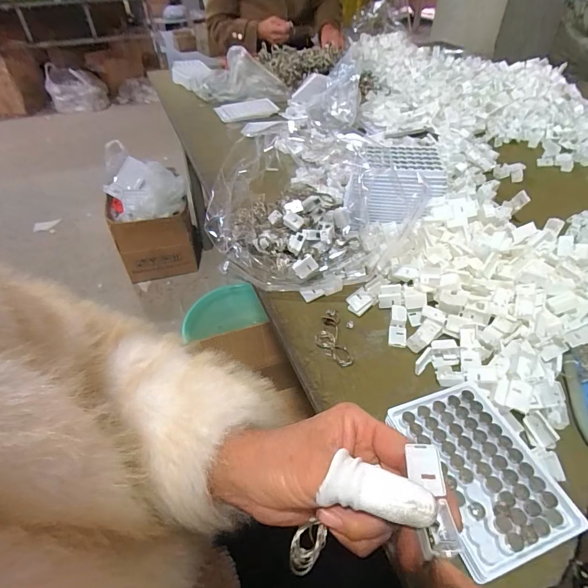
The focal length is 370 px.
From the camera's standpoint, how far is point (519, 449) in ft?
0.998

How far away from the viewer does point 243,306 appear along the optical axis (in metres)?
1.324

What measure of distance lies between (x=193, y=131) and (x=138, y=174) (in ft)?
1.763

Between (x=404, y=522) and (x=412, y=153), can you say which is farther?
(x=412, y=153)

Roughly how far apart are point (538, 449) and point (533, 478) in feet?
0.135

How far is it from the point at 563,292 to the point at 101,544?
18.16 inches

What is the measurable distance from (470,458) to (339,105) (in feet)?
2.408

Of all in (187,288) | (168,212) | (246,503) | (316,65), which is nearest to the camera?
(246,503)

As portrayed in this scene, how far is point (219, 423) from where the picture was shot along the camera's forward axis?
0.785 feet

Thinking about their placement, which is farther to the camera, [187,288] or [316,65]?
[187,288]

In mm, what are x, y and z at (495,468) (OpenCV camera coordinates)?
(161, 140, 292)

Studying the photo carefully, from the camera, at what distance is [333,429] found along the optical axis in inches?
8.99

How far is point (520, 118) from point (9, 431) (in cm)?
103.9

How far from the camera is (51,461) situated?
17.4cm

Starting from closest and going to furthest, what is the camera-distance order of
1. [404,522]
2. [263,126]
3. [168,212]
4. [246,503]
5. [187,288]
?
[404,522] < [246,503] < [263,126] < [168,212] < [187,288]

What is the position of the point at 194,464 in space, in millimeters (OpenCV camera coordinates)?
(-63, 107, 230)

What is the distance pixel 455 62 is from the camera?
3.429 ft

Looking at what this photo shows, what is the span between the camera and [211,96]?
99.1cm

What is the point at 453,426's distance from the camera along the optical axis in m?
0.319

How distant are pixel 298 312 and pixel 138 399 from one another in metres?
0.222

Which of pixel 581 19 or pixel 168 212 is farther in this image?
pixel 581 19

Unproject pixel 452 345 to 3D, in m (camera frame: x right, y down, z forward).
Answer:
(0.166, 0.054, 0.384)

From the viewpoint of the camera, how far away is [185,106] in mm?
1040
